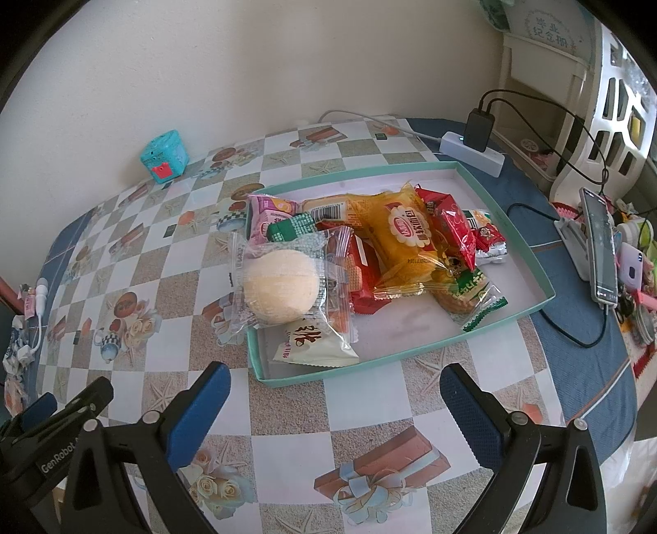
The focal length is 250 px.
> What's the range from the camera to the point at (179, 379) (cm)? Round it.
21 centimetres
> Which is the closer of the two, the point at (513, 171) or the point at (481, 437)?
the point at (481, 437)
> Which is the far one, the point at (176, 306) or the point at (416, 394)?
the point at (176, 306)
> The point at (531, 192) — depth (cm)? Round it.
31 centimetres
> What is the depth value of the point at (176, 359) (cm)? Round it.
22 centimetres
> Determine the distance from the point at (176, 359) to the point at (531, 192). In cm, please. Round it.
56 centimetres
